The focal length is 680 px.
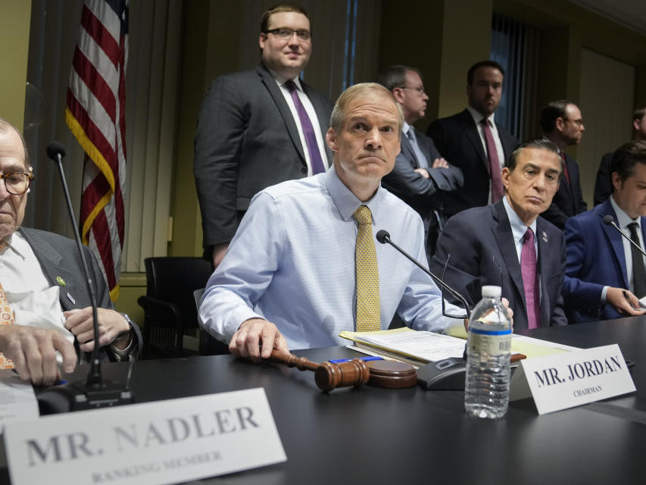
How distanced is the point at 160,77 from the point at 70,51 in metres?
0.57

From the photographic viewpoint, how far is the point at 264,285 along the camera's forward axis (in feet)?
5.82

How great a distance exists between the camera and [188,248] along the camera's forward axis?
4.33 meters

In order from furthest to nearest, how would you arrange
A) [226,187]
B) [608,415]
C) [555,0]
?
[555,0] → [226,187] → [608,415]

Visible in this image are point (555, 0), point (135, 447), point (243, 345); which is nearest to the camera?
point (135, 447)

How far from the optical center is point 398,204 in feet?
6.61

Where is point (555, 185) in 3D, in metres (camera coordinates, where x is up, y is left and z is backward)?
(0.23, -0.93, -2.73)

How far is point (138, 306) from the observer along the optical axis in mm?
4185

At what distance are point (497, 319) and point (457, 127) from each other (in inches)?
122

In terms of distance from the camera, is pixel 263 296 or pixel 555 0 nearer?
pixel 263 296

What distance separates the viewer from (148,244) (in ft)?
14.3

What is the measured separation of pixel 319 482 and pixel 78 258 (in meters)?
1.24

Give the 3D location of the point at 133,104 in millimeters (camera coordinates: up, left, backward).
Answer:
(846, 1158, -4209)

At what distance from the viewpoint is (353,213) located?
73.4 inches

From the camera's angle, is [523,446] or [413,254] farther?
[413,254]

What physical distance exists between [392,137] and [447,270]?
632 millimetres

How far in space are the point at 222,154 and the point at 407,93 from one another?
1361mm

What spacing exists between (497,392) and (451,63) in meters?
4.53

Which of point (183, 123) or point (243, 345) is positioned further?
point (183, 123)

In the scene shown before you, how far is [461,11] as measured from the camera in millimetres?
5301

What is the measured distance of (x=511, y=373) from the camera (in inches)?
49.9

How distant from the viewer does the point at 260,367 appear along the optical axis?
4.22 feet

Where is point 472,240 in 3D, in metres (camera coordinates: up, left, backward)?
(0.01, -0.53, -2.43)
